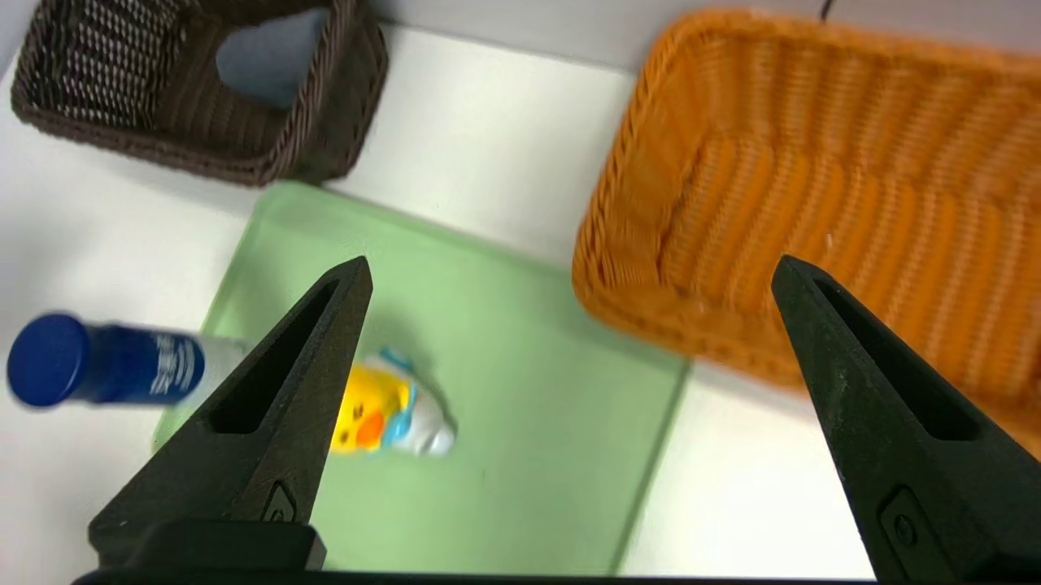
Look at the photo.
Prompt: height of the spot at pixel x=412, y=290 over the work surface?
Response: 0.0 cm

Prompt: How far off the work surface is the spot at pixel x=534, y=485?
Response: 0.0 cm

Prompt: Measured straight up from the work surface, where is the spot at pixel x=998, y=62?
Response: 9.0 cm

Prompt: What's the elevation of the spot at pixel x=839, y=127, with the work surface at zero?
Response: 3.2 cm

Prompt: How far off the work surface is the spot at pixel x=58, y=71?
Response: 8.8 cm

